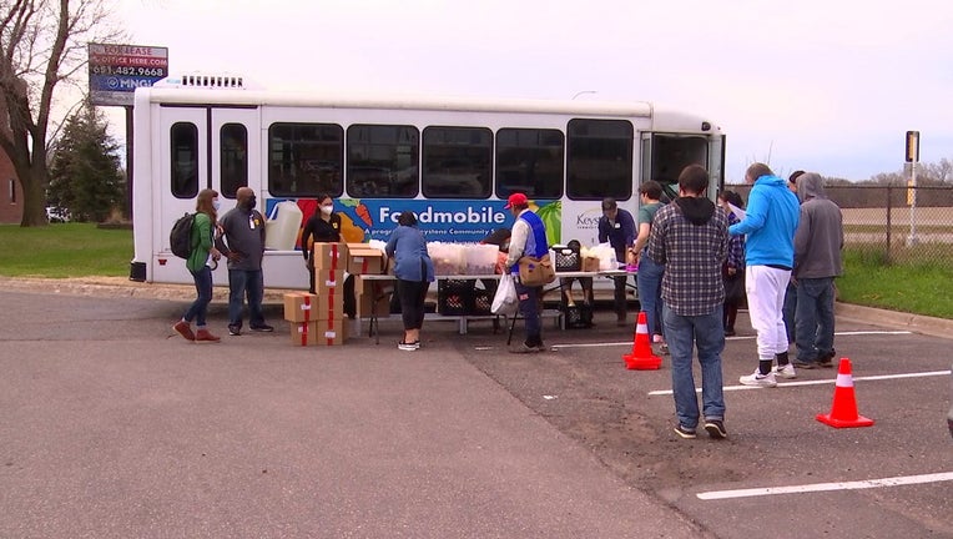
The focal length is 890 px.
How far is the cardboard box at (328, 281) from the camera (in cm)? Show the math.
Edge pixels: (315, 280), (344, 280)
Actual size ≈ 35.0 cm
Apparent size = 344 - 315 = 29 px
Depth = focal length × actual size / apparent size = 890 × 35.0 / 29 = 1074.1 cm
